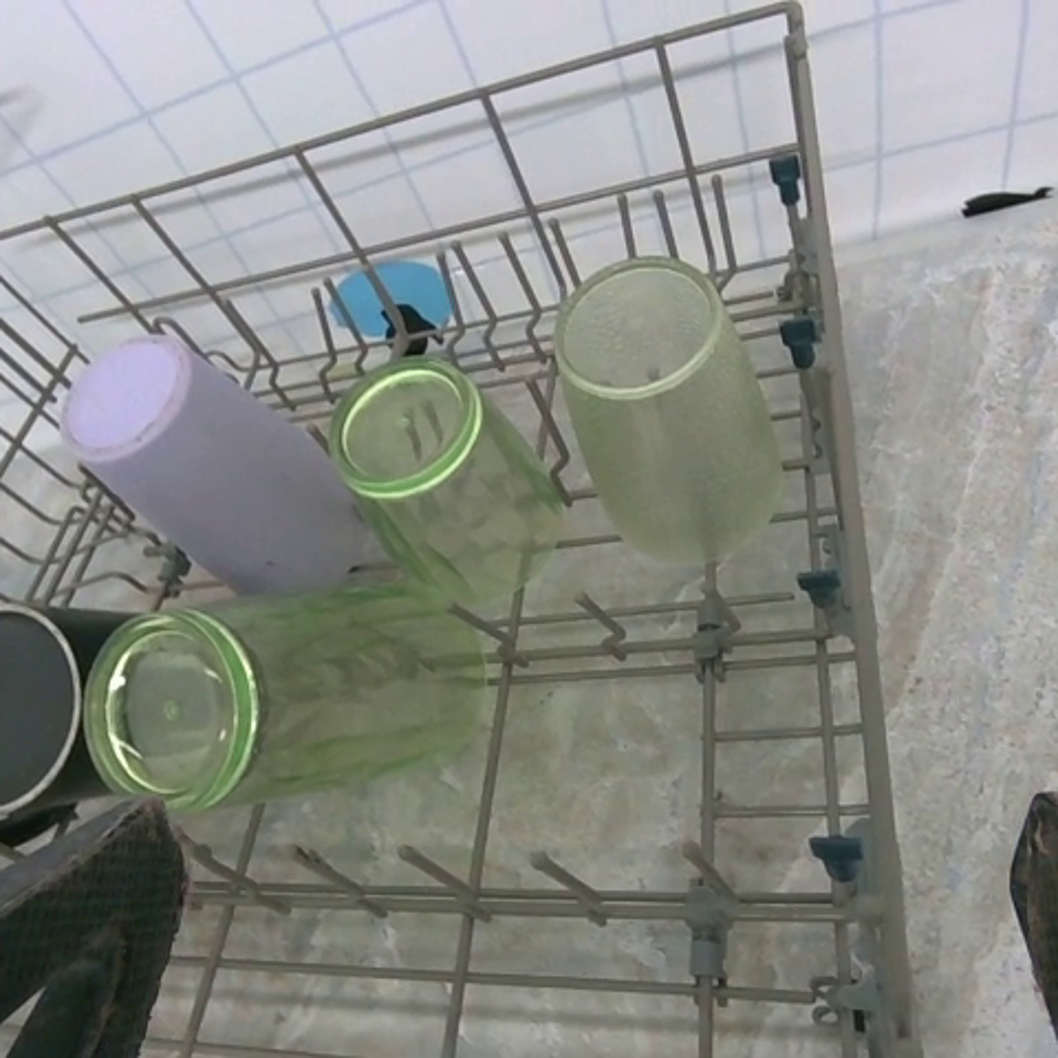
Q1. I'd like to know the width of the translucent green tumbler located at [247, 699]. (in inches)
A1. ~2.5 inches.

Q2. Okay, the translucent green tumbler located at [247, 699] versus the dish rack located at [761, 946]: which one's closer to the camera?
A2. The translucent green tumbler.

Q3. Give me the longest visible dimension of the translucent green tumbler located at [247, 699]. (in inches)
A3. ~6.0 inches.

